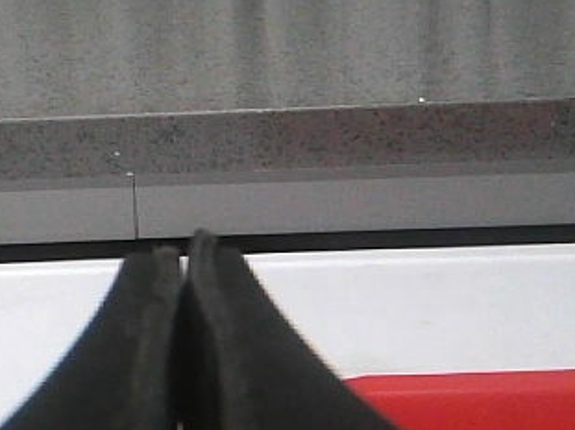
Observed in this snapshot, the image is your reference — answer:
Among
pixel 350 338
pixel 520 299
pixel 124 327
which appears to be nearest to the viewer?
pixel 124 327

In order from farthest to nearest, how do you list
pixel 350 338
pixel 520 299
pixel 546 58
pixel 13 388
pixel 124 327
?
pixel 546 58 > pixel 520 299 > pixel 350 338 > pixel 13 388 > pixel 124 327

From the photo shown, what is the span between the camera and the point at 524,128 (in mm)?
558

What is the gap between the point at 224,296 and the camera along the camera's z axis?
0.353 ft

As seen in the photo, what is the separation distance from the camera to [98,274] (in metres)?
0.56

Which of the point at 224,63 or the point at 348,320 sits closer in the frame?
the point at 348,320

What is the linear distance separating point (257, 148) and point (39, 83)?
167 mm

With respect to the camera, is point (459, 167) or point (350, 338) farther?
point (459, 167)

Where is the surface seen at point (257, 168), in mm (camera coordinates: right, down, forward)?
(-18, -28, 559)

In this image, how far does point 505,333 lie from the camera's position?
1.673 ft

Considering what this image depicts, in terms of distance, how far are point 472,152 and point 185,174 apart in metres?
0.17

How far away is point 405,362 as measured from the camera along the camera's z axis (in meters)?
0.48

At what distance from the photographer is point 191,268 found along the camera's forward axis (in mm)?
117

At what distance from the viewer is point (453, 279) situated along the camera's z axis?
561 mm

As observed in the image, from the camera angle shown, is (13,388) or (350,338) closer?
(13,388)

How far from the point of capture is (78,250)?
1.935ft

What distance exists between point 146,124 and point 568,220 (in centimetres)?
27.3

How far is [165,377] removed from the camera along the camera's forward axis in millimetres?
93

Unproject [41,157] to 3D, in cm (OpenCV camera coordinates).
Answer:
(-15.1, -3.4, 54.6)

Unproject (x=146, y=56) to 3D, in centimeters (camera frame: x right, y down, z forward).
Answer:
(-10.4, -11.7, 66.0)

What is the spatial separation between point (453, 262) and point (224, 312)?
486mm

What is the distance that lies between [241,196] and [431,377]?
20.2cm
